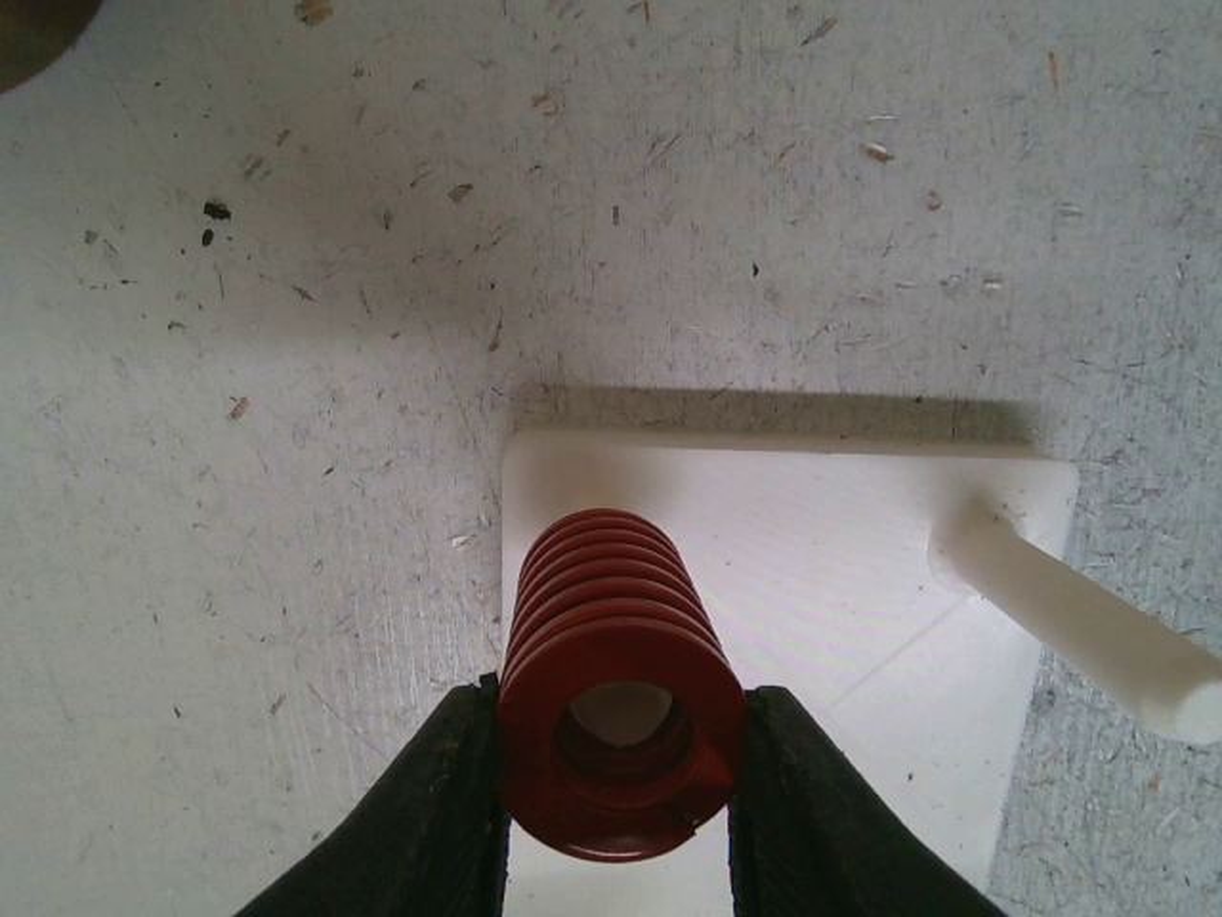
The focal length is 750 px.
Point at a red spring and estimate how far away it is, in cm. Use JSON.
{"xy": [621, 715], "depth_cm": 9.6}
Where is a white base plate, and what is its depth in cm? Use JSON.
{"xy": [799, 535], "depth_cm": 15.4}
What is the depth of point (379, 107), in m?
0.139
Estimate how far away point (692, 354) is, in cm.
15.6
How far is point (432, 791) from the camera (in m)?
0.067
